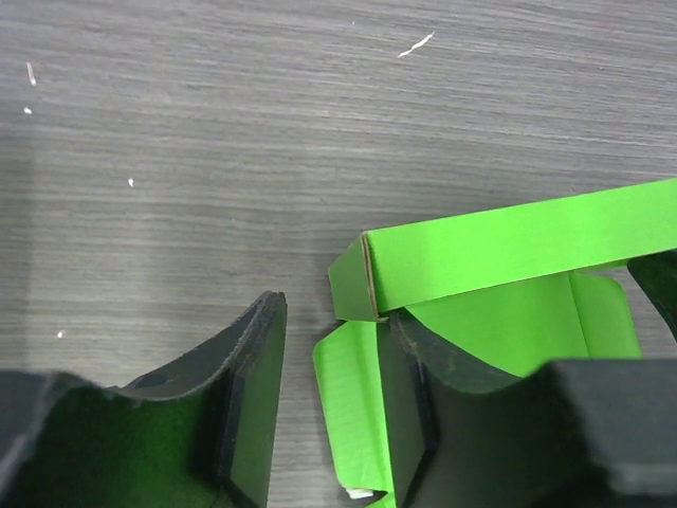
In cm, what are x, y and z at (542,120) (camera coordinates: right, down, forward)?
(11.0, -7.4, 22.3)

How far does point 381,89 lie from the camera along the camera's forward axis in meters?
0.212

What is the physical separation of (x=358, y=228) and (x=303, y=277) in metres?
0.036

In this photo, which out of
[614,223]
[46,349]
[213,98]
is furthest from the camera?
[213,98]

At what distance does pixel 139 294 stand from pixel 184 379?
0.122 m

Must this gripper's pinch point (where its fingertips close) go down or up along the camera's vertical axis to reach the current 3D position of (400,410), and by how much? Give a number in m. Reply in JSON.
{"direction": "down", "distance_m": 0.017}

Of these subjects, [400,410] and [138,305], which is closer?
[400,410]

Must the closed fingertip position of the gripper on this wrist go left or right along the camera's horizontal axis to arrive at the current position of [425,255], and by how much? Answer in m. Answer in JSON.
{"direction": "right", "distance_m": 0.029}

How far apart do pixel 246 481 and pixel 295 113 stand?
0.546 feet

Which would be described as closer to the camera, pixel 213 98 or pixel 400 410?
pixel 400 410

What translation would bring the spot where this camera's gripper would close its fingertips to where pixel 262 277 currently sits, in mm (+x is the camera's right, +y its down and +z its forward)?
(-32, -8, 42)

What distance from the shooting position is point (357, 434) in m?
0.184

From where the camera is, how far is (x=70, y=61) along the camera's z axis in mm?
190

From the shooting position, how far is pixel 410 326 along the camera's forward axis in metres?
0.110

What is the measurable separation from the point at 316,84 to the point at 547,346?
0.173 meters

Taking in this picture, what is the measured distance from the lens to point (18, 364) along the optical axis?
17.2 cm

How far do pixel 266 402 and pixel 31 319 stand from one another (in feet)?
0.437

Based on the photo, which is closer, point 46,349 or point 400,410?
point 400,410

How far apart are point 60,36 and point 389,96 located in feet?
0.518

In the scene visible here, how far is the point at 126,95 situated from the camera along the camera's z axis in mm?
192

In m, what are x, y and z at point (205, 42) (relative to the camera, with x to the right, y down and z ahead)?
(-0.065, -0.104, 0.201)

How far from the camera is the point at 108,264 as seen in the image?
0.182 metres

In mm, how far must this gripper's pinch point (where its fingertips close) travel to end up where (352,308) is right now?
9

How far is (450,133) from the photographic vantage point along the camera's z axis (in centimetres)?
21.4

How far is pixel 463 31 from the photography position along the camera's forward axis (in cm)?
22.3

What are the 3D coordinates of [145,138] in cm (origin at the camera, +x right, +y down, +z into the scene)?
(-9.0, -5.5, 19.1)

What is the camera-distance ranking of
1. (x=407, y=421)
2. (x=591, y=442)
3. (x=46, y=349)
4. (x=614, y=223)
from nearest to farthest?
(x=591, y=442)
(x=407, y=421)
(x=614, y=223)
(x=46, y=349)
